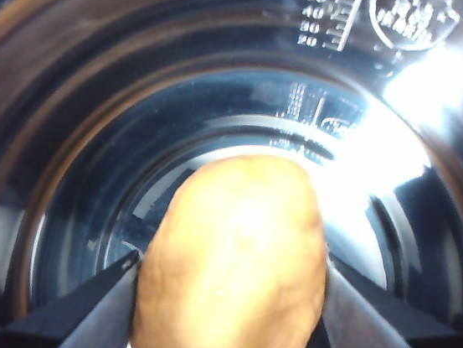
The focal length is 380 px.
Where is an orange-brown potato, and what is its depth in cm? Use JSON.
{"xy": [235, 221], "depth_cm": 10.3}
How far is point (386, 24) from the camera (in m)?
0.118
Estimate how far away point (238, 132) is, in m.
0.176
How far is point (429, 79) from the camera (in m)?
0.125
